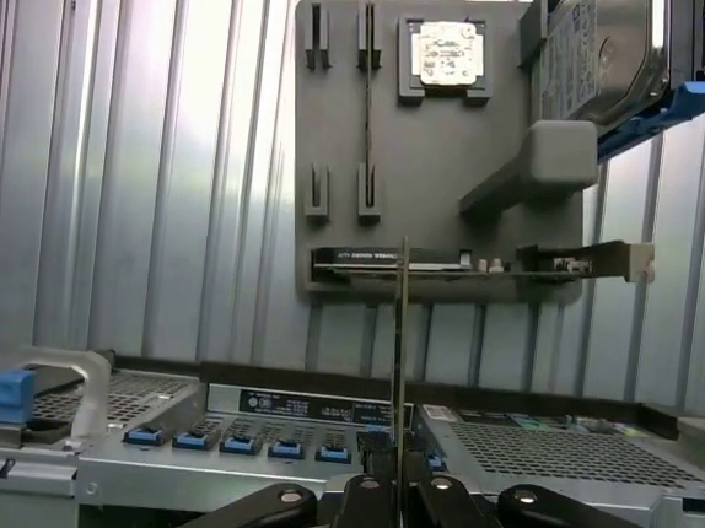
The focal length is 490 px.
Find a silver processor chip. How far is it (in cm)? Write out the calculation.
Location: (446, 48)
Edge pixels: (413, 53), (483, 53)
Span in pixels = 483 - 413 = 70 px
Real span ≈ 4.9 cm
Distance from the camera = focal length * real span / span in pixels = 490 * 4.9 / 70 = 34.3 cm
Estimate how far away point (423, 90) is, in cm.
33.3
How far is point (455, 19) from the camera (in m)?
0.344
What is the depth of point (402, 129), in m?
0.344
